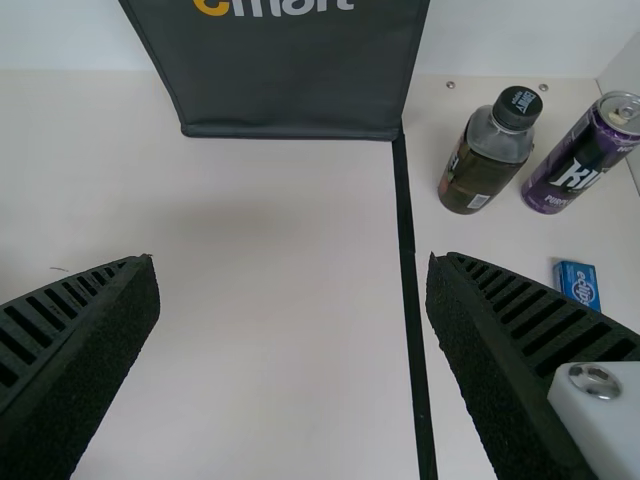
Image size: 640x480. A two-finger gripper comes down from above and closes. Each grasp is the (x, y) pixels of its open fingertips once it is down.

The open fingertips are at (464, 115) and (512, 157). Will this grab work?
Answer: No

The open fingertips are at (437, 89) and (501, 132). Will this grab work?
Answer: No

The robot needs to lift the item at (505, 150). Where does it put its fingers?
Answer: [[471, 102], [535, 150]]

